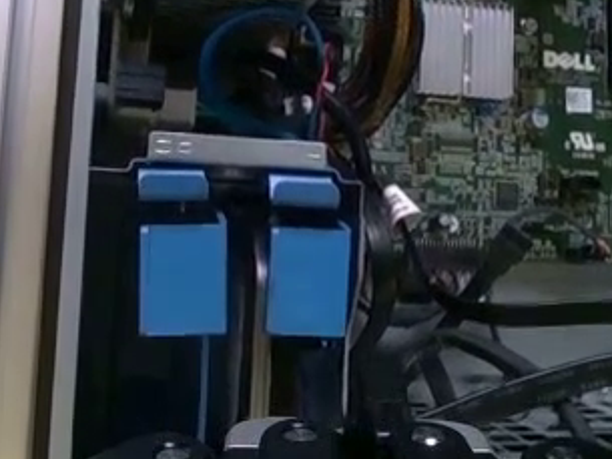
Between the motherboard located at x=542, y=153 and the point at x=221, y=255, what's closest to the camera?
point at x=221, y=255

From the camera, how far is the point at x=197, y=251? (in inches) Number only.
7.5

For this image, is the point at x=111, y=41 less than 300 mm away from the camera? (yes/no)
Yes.

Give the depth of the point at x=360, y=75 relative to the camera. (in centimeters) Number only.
27.6

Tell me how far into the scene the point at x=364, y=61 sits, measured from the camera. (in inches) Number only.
10.8

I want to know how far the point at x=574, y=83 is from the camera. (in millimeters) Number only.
361

